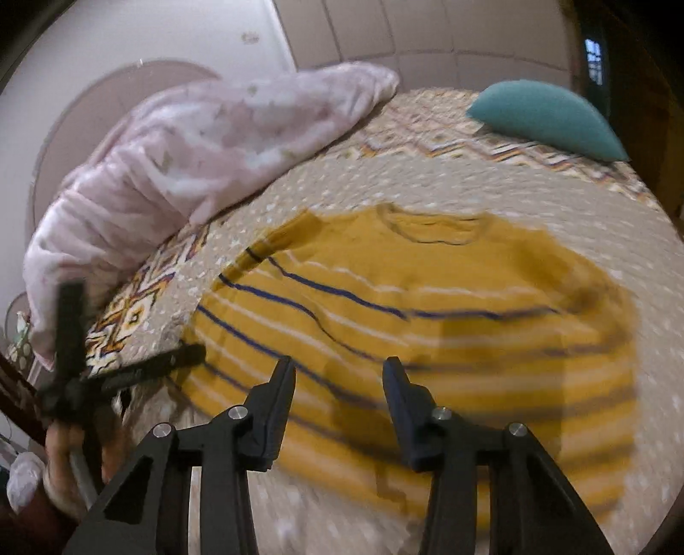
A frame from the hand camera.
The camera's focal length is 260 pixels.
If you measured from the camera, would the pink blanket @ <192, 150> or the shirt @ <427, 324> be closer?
The closer one is the shirt.
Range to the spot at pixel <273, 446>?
I'd estimate 7.3 centimeters.
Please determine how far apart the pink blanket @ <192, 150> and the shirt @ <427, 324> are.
Just about 49.0 centimeters.
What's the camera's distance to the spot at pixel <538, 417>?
Approximately 10.7 centimeters.
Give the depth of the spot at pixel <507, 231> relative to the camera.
It's roughly 21.2 centimeters from the lens.
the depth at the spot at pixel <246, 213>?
Approximately 42.7 centimeters.
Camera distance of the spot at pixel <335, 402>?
Roughly 15.6 centimeters from the viewpoint.
